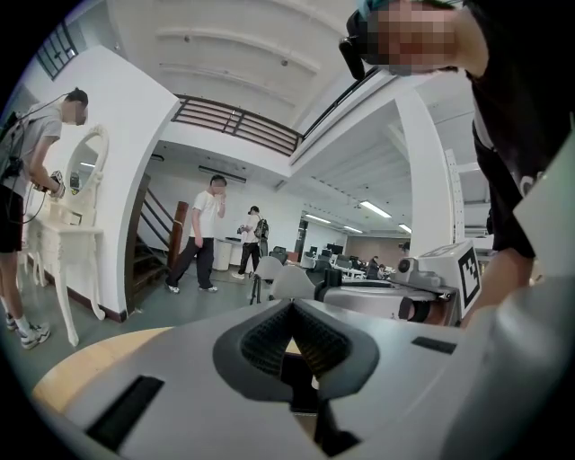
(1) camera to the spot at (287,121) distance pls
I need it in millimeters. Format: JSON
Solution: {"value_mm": 4526}
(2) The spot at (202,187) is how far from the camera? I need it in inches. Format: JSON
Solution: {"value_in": 121.6}
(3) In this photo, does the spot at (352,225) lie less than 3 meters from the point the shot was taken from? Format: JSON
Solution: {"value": false}
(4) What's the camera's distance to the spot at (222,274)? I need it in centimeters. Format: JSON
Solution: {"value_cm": 278.0}
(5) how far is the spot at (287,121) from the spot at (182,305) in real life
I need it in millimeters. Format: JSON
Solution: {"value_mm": 6282}
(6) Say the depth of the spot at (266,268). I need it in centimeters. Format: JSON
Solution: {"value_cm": 147.4}
